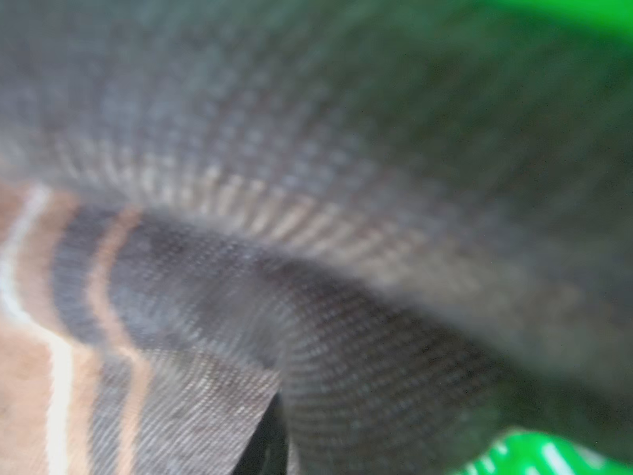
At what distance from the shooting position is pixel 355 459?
0.225 ft

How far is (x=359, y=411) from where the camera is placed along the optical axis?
0.07 metres

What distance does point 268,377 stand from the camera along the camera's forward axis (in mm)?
98

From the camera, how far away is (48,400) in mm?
102

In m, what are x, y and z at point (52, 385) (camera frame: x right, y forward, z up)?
(-0.098, 0.101, -0.051)

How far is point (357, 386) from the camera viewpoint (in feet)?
0.24

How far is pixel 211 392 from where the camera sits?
0.11 m

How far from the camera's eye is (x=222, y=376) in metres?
0.10

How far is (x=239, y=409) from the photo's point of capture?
105 millimetres

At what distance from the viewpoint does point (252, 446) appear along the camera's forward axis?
0.214 ft
